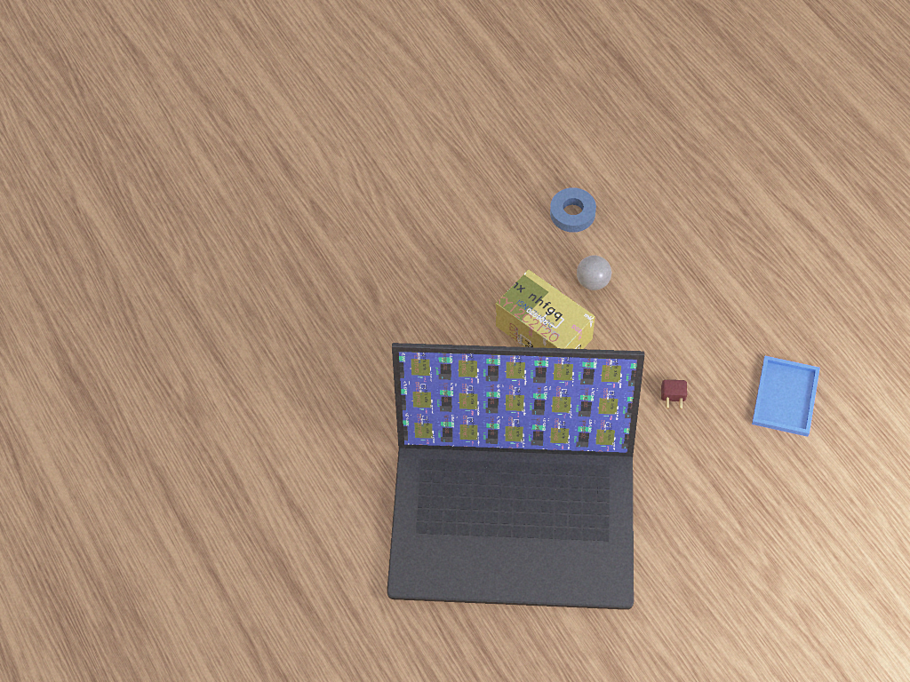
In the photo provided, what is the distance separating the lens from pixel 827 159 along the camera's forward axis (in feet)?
7.056

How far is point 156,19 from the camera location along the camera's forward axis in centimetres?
233.7

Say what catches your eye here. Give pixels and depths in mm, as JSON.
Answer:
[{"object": "box", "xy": [543, 315], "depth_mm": 1951}]

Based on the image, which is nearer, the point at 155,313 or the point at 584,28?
the point at 155,313

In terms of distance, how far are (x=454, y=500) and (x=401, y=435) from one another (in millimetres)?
118

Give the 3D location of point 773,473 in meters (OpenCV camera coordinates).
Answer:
(0.444, 0.185, 1.899)

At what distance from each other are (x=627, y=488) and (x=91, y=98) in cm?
110.6

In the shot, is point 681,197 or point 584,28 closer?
point 681,197

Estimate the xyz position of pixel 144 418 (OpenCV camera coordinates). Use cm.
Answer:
(-45.0, 11.3, 197.2)

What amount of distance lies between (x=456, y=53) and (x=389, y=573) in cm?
91.5

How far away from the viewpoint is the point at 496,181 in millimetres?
2152

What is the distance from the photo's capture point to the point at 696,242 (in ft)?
6.839

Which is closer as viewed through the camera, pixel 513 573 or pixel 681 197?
pixel 513 573

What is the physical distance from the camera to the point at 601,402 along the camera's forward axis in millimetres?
1832

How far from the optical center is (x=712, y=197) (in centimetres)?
212.3

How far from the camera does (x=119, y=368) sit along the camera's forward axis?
2.014 m

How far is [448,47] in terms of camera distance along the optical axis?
2286 mm

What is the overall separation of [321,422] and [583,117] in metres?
0.672
